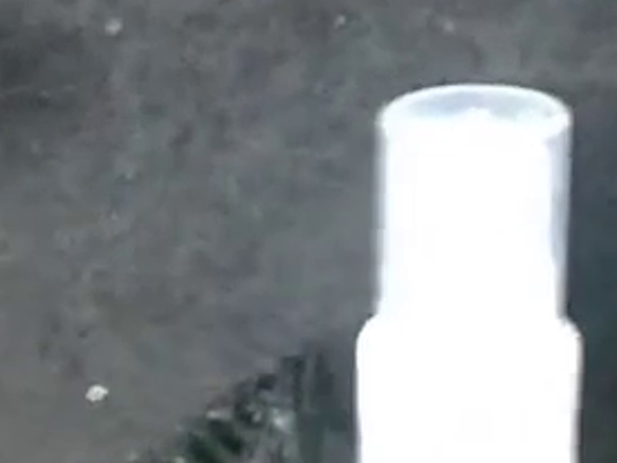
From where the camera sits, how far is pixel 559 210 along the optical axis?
10.2cm

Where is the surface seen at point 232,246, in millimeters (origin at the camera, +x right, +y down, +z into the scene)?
(-9, 2, 118)

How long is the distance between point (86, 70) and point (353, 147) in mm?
29

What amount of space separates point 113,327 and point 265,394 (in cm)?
2.2

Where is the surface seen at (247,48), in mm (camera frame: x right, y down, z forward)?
(-6, -19, 107)

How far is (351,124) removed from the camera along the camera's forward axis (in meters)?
0.11

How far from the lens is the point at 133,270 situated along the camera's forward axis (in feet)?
0.40

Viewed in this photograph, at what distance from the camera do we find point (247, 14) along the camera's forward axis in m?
0.10

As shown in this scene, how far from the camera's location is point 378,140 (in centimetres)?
10.8

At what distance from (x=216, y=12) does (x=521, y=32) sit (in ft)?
0.10

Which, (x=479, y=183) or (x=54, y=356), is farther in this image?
(x=54, y=356)

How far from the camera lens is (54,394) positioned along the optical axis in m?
0.13

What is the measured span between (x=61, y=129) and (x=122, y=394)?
35mm

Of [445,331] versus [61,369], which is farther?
[61,369]

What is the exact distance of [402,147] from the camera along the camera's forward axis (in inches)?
3.94

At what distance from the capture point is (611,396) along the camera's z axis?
0.12 meters

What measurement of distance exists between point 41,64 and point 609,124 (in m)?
0.06

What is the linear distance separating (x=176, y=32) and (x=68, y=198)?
0.081 feet

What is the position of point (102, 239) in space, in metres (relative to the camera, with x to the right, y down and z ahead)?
(-0.024, 0.001, 0.121)

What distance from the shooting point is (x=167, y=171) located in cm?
11.5
